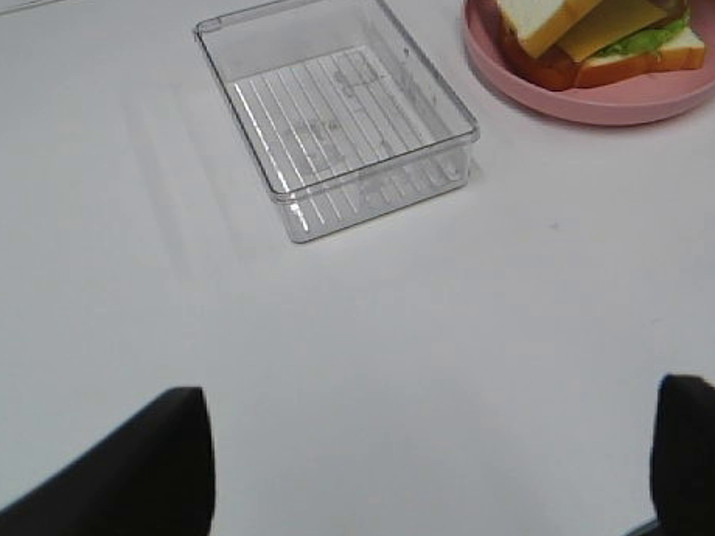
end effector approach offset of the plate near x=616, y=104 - 40.8cm
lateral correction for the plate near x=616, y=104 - 13.2cm right
